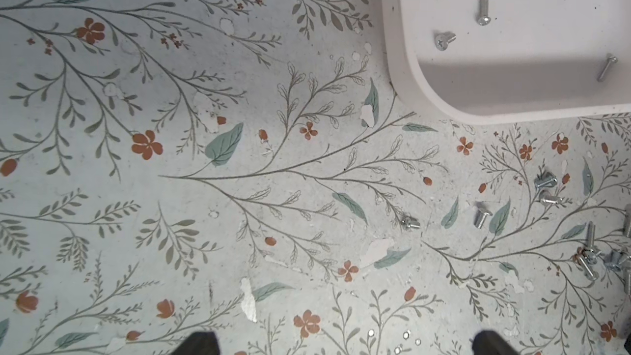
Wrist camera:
What planar nudge makes the fingers point straight at the small silver screw at (443, 38)? Answer in millimetres. No need to be exact. -> right 70 mm; up 53 mm
Report the distance the small silver screw at (443, 38) lies ahead of the fingertips along the gripper's heading. Answer in millimetres. No need to be exact. -> 207 mm
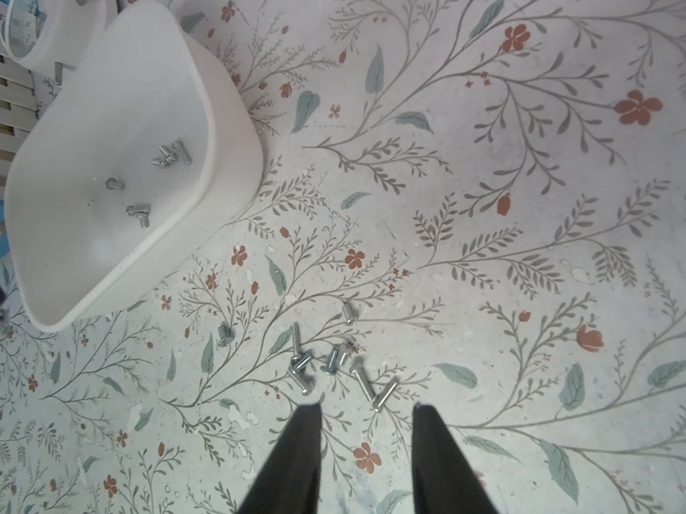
Report the distance the screw at (391, 387) lies ahead of the fingertips along the gripper's heading. Answer in millimetres. No need to be exact. -> 96 mm
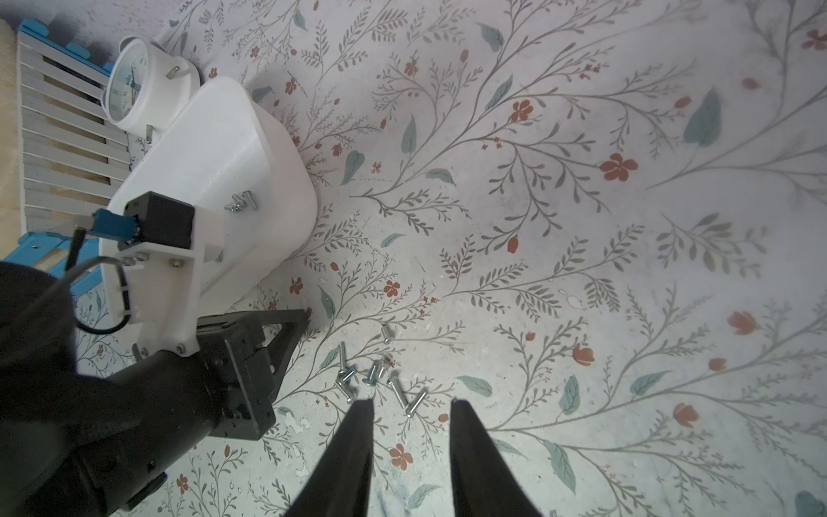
Report the distance the screw at (420, 397) lies ahead of the fingertips along the gripper's heading. Answer in millimetres. No need to be exact. -> 91 mm
